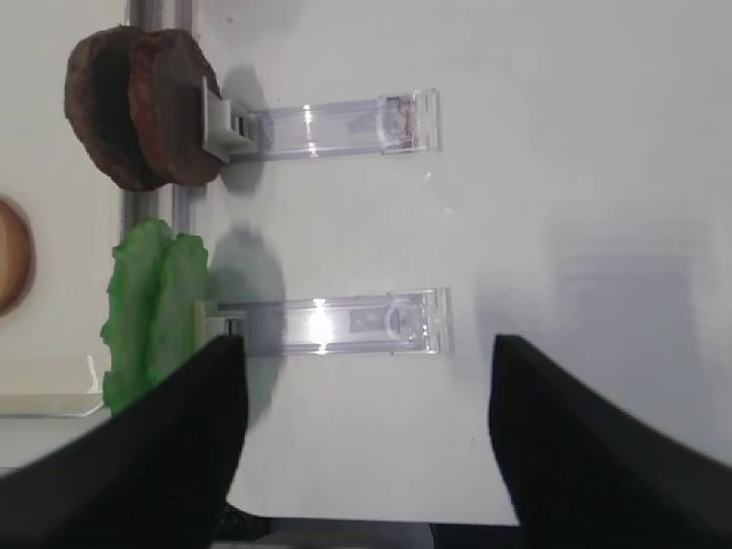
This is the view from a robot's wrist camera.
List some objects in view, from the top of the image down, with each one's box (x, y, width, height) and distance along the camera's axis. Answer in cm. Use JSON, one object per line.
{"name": "white plastic tray", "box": [0, 0, 126, 416], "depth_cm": 37.7}
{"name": "brown toy meat patty", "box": [64, 26, 101, 165], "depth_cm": 29.1}
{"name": "brown toy meat patty", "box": [129, 30, 93, 156], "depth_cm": 29.4}
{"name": "clear plastic dispenser slide", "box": [202, 78, 238, 86], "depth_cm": 35.4}
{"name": "toy burger bun", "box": [0, 200, 32, 115], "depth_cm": 37.4}
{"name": "clear plastic dispenser slide", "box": [197, 288, 255, 69], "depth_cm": 34.0}

